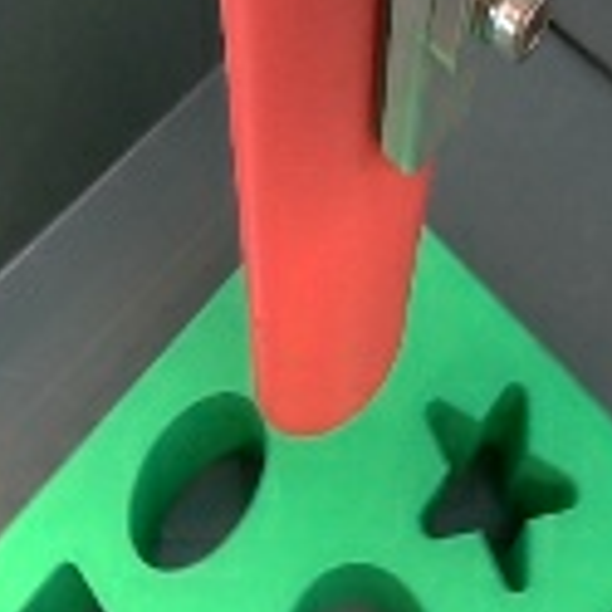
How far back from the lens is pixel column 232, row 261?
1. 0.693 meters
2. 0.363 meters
2
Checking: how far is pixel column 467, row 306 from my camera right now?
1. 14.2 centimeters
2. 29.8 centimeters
2
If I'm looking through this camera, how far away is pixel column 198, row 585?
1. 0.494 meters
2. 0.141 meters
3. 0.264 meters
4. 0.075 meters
3
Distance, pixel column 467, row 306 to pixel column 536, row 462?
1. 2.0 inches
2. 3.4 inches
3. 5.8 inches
1
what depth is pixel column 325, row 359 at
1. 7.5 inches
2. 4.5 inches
1
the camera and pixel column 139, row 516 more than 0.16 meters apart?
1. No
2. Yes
2
